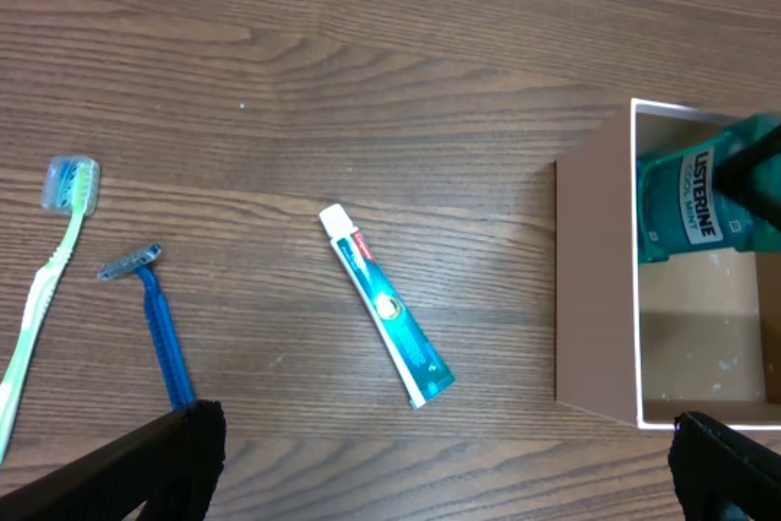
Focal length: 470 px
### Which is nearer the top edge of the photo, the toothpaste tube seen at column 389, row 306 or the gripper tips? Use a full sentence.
The toothpaste tube seen at column 389, row 306 is closer to the top edge than the gripper tips.

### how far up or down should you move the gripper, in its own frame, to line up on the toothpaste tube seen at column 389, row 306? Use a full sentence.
The TCP, moving up or down in the end effector's frame to center on the toothpaste tube seen at column 389, row 306, needs to go 8.8 centimetres down.

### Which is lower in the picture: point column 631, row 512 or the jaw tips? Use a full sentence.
Point column 631, row 512 is lower in the picture.

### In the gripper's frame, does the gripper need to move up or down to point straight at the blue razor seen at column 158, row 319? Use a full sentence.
In gripper coordinates, the vertical direction toward the blue razor seen at column 158, row 319 is down.

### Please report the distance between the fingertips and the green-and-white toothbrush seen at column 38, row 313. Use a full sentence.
The gap between the jaw tips and the green-and-white toothbrush seen at column 38, row 313 is about 30.2 centimetres.

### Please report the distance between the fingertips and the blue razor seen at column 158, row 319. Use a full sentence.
The gap between the jaw tips and the blue razor seen at column 158, row 319 is about 25.9 centimetres.

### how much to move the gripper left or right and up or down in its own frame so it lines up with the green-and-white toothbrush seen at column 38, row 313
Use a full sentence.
The in-plane displacement from the gripper axis to the green-and-white toothbrush seen at column 38, row 313 amounts to 24.2 centimetres to the left and 7.7 centimetres down.

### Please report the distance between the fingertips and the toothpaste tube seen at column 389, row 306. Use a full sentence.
The gap between the jaw tips and the toothpaste tube seen at column 389, row 306 is about 21.4 centimetres.

